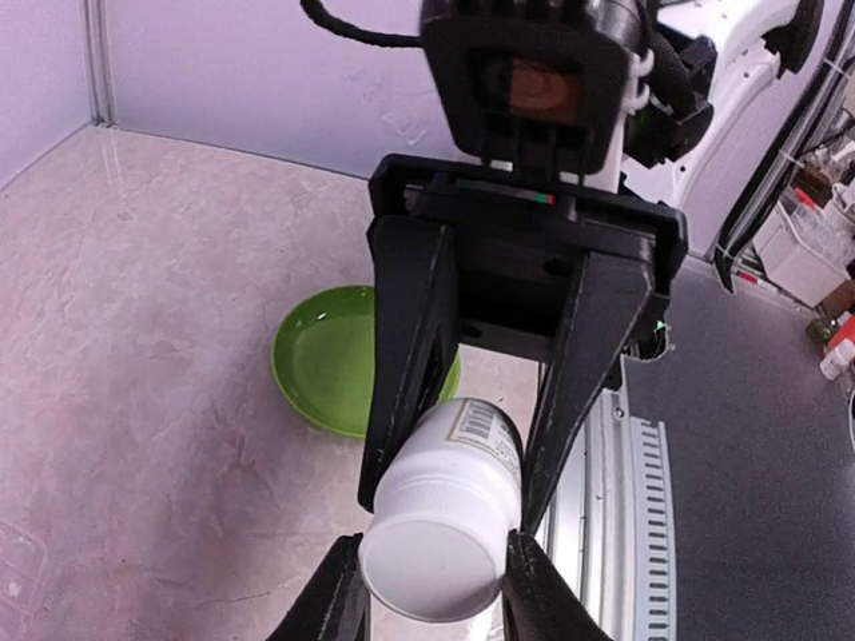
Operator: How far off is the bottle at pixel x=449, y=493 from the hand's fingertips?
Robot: I'd put it at 1 in.
